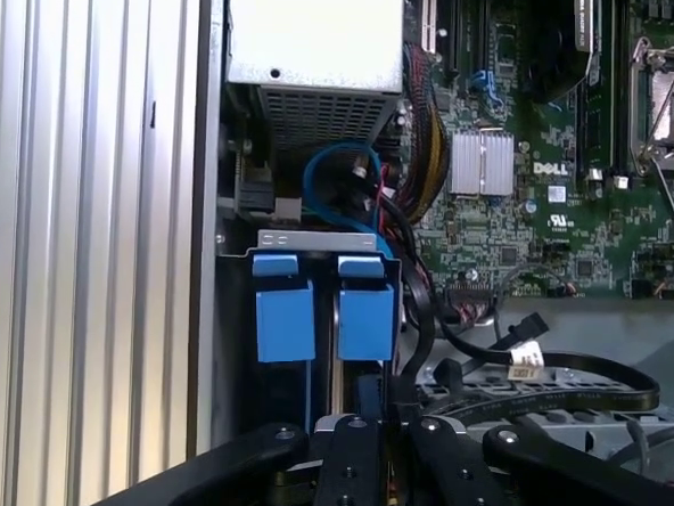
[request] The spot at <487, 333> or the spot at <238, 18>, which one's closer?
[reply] spot at <238, 18>
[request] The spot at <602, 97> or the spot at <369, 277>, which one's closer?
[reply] spot at <369, 277>
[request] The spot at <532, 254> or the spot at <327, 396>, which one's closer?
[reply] spot at <327, 396>
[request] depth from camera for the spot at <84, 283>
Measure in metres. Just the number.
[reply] 0.307
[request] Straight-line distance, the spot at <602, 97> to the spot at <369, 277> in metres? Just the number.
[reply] 0.238
